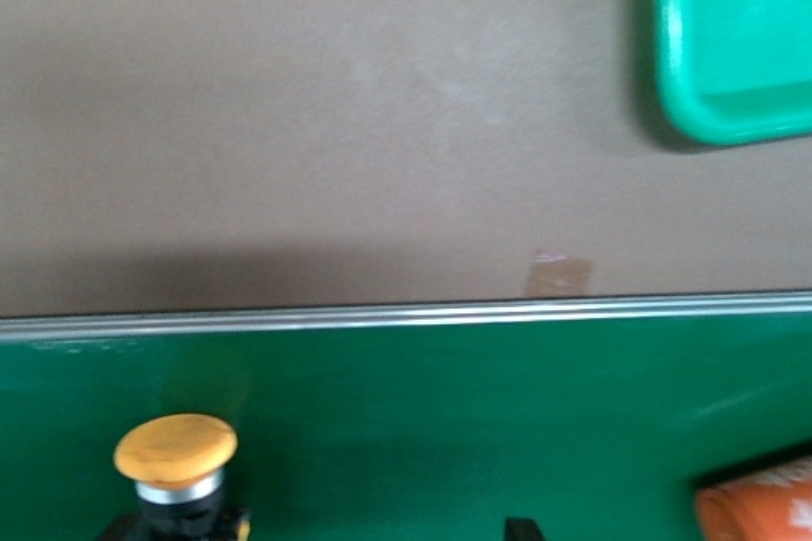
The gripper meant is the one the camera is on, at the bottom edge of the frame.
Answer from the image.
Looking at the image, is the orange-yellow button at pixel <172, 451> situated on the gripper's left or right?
Left
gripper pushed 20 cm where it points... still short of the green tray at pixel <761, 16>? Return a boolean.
False
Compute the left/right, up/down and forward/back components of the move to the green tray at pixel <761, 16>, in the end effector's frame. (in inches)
7.1 in to the right, 7.0 in up, 4.5 in forward
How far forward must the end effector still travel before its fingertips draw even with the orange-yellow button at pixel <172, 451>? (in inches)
Approx. 1.6 in
